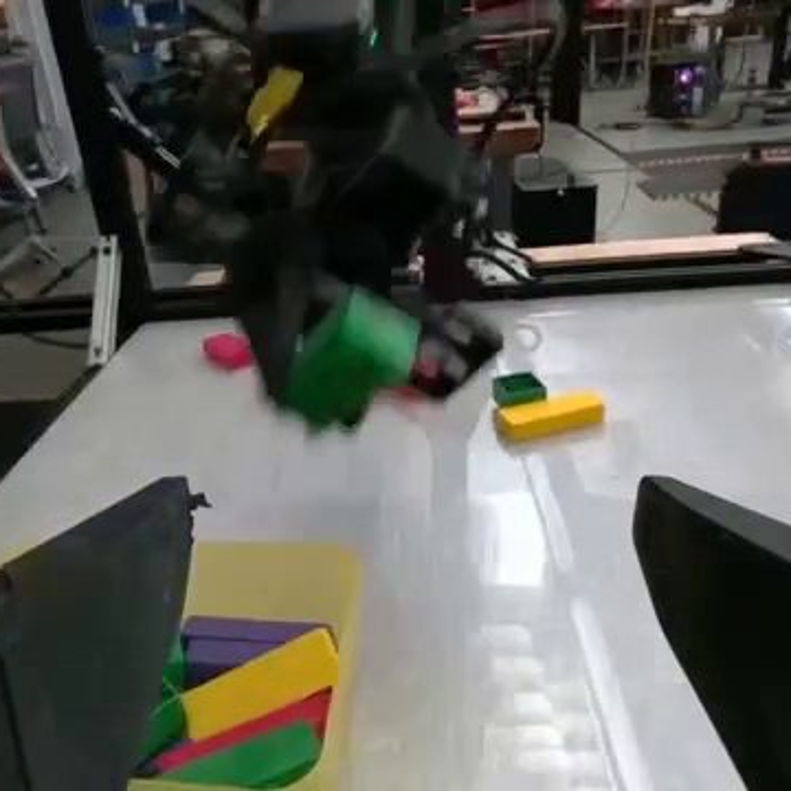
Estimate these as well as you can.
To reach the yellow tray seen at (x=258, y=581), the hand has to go left.
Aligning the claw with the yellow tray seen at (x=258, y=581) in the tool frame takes 4.9cm left and 15.2cm down.
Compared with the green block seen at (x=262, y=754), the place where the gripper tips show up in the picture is higher.
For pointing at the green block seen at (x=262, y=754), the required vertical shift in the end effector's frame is down.
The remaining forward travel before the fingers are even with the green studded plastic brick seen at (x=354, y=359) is 16.6cm.
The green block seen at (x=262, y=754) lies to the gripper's left.
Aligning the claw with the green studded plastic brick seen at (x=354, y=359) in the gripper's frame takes 0.4cm left and 2.7cm down.
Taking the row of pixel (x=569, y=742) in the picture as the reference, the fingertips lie above it.
